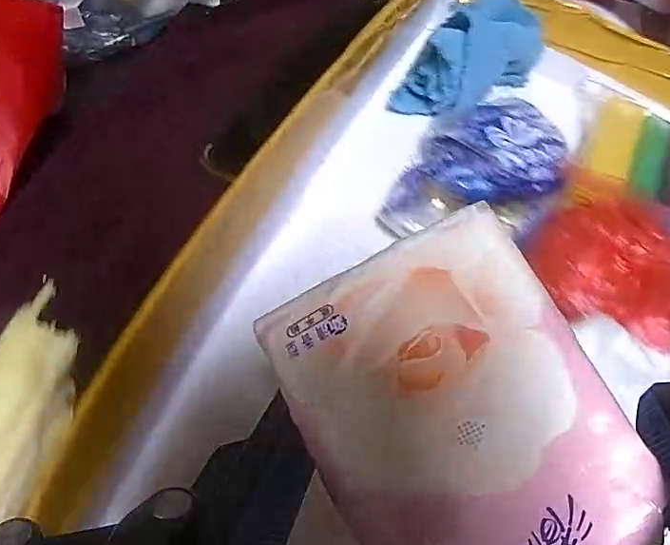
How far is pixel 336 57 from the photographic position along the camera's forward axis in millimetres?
269

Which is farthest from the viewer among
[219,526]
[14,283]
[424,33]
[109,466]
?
[424,33]

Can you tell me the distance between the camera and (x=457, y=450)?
96 mm

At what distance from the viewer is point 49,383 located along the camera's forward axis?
159 millimetres

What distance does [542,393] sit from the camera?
0.096 metres

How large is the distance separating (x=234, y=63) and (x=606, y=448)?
0.237 meters

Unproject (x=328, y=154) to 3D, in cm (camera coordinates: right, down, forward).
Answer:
(-0.3, -4.4, 21.9)

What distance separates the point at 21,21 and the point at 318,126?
570 millimetres

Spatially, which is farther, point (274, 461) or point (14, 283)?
point (14, 283)

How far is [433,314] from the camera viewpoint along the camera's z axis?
0.108 m

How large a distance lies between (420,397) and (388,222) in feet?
0.348

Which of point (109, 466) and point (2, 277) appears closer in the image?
point (109, 466)

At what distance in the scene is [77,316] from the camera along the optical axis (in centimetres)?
18.7

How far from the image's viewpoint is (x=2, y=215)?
0.210 meters

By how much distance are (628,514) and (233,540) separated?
0.208 ft

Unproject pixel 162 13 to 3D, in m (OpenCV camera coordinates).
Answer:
(-0.284, -0.383, 0.814)

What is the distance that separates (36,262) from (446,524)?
0.174 m

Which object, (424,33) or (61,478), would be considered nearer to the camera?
(61,478)

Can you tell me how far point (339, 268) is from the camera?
7.74 inches

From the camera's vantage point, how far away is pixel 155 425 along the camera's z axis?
15.9 cm

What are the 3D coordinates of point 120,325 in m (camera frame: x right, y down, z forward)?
(-0.073, 0.018, 0.187)

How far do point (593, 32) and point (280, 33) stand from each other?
157 mm

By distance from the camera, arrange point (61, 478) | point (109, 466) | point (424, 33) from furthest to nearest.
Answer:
1. point (424, 33)
2. point (109, 466)
3. point (61, 478)
